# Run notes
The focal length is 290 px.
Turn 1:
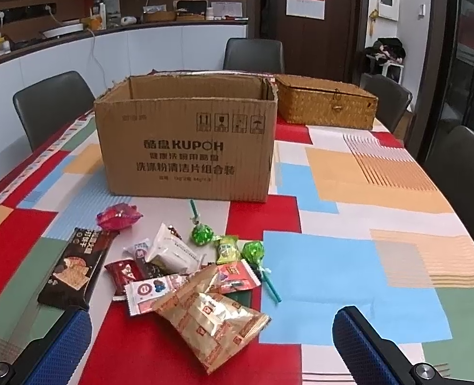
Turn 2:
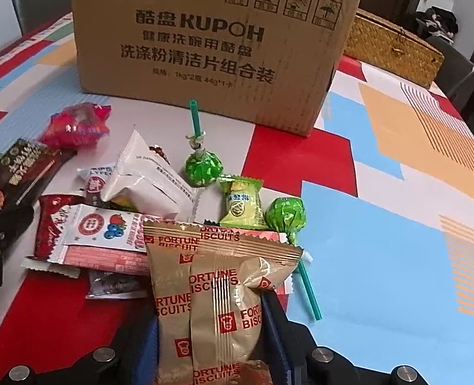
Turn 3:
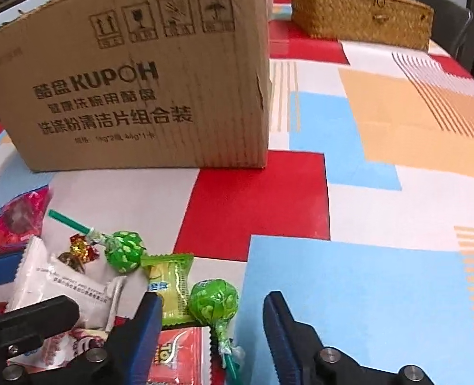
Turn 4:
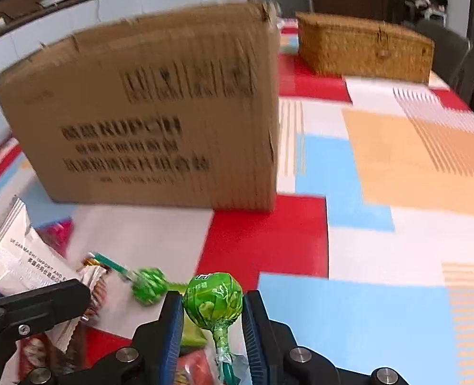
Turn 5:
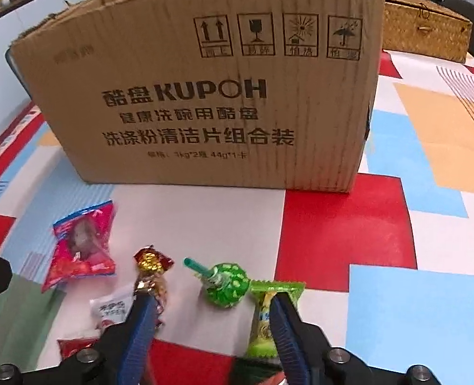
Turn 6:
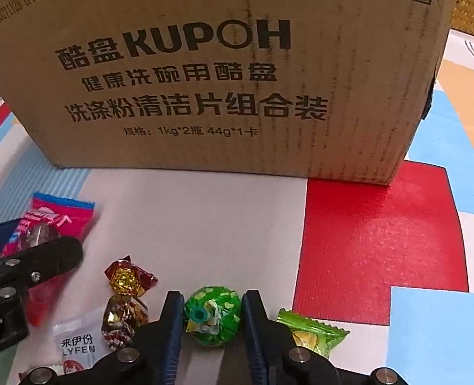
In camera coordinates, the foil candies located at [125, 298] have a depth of 0.115 meters.
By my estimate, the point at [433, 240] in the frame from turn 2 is 0.215 meters from the camera.
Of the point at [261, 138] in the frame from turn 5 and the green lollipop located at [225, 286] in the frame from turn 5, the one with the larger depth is the point at [261, 138] in the frame from turn 5.
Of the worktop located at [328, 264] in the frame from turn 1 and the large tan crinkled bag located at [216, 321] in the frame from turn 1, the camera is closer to the large tan crinkled bag.
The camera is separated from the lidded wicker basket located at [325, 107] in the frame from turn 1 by 0.684 meters.
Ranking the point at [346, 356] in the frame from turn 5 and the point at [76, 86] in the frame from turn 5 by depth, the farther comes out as the point at [76, 86] in the frame from turn 5.
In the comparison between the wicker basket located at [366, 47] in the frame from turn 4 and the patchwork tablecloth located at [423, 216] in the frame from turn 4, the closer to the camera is the patchwork tablecloth.
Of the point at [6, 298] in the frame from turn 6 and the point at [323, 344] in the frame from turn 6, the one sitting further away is the point at [323, 344] in the frame from turn 6.
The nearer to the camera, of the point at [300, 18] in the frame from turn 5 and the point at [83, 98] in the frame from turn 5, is the point at [300, 18] in the frame from turn 5.
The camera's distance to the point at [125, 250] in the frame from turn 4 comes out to 0.225 meters.
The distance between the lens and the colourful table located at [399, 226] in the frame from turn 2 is 0.216 meters.
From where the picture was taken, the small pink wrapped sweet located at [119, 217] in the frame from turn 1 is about 0.325 meters away.
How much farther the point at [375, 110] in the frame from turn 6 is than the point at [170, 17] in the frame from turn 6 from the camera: 0.020 meters.
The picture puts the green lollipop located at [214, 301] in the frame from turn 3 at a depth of 0.128 meters.
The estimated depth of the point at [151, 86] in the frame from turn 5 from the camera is 0.160 meters.
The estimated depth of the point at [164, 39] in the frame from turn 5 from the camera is 0.136 meters.
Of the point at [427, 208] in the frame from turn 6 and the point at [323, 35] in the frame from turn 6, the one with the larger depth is the point at [427, 208] in the frame from turn 6.
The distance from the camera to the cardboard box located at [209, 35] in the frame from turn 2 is 0.206 meters.
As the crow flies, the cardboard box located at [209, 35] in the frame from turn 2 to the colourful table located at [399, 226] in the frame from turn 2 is 0.214 meters.
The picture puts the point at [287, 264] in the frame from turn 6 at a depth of 0.135 meters.
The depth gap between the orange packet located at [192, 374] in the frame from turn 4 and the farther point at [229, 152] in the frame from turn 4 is 0.066 meters.
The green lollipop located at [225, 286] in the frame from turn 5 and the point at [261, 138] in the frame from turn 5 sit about 0.091 meters from each other.
